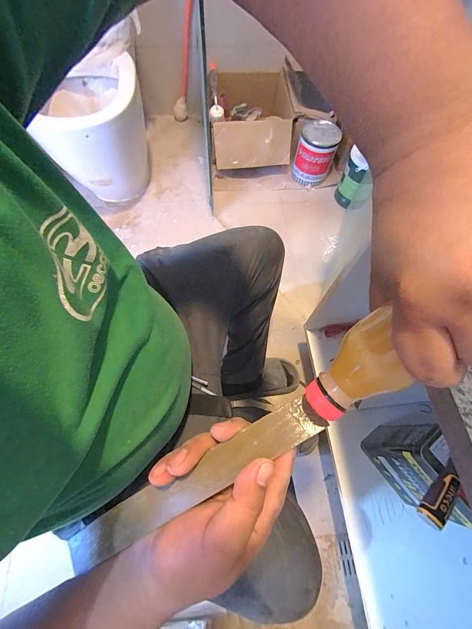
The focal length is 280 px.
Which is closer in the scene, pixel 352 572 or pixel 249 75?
pixel 352 572

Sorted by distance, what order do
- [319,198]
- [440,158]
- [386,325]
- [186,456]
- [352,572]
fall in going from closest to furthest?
[440,158] < [386,325] < [186,456] < [352,572] < [319,198]

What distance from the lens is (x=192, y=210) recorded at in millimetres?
1220

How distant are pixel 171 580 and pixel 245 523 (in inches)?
2.25

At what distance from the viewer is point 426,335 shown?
0.133 metres

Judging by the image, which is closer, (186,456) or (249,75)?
(186,456)

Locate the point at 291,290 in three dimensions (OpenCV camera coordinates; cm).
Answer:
(21.9, -9.4, 110.5)

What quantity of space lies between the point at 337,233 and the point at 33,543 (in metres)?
1.355

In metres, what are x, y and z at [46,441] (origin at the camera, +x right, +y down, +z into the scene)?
(-0.142, 0.095, 0.212)

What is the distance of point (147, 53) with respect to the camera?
1268mm

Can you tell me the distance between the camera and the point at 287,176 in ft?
4.449

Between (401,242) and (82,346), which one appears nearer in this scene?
(401,242)

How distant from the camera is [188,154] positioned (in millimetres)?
1363

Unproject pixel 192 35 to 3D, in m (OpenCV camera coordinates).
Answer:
(-0.180, -1.142, 1.154)

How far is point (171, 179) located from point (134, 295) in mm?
1168

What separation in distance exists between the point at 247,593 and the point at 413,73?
0.523 m

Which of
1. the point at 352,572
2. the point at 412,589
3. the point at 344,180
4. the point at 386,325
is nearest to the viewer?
the point at 386,325

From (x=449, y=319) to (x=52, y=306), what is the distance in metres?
0.247

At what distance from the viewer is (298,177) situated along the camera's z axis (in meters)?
1.340

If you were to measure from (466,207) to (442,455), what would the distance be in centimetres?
53.5

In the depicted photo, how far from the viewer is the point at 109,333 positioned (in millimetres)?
278

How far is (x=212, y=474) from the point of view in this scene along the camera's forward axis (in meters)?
0.213

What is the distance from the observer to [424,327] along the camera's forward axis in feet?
0.433
